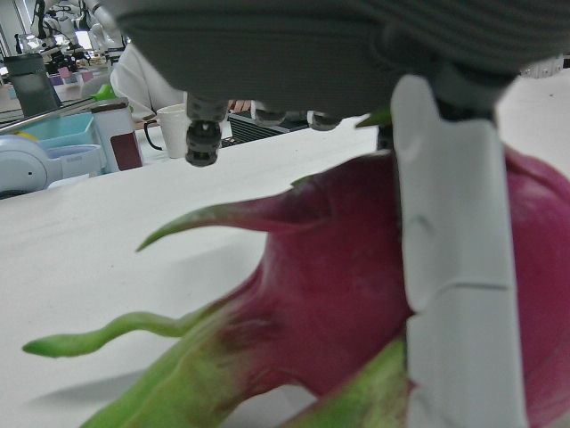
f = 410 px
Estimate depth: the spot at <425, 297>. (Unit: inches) 2.9
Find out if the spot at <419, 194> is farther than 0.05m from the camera Yes
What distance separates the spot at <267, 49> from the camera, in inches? 3.2
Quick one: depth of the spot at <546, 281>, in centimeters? 9.1
